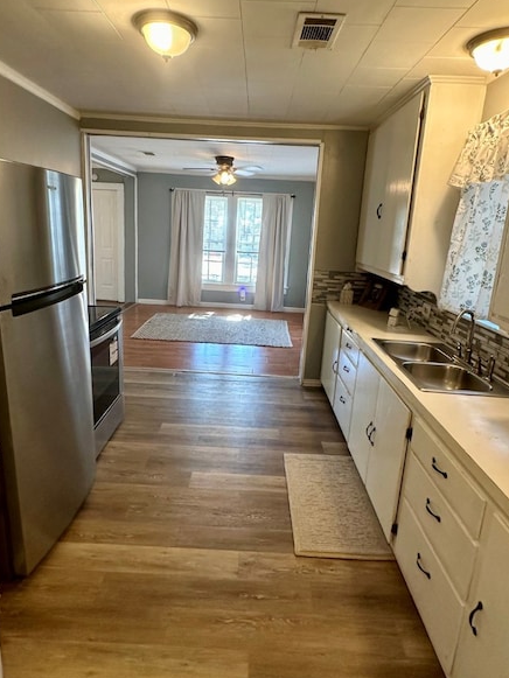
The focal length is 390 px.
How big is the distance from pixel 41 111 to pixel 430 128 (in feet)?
8.45

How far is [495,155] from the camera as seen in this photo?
182 centimetres

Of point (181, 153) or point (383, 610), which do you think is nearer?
point (383, 610)

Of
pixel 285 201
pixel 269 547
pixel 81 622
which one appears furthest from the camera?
pixel 285 201

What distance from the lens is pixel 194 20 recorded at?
159 cm

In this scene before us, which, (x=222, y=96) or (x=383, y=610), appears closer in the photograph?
(x=383, y=610)

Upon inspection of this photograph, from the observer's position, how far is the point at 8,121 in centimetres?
224

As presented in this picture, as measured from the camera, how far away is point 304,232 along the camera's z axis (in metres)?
6.65

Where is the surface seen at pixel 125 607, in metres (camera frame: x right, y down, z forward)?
(-0.53, 1.08, 1.64)

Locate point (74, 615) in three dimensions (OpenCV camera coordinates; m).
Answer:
(-0.72, 1.09, 1.60)

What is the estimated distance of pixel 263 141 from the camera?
129 inches

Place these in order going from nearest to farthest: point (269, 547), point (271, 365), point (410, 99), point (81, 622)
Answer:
point (81, 622) → point (269, 547) → point (410, 99) → point (271, 365)

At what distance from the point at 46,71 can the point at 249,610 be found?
308 cm

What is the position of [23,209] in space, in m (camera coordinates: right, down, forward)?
(-0.85, -0.48, 1.37)

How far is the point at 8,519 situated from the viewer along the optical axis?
1.60 metres

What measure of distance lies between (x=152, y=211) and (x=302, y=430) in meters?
5.09

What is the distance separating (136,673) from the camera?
4.65ft

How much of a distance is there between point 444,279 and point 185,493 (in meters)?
1.97

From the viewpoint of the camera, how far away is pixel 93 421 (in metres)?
2.37

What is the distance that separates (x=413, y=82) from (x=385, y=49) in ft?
1.75

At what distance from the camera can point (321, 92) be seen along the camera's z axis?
7.97 feet

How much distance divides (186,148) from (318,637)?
4.61 m

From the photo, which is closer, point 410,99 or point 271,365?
point 410,99
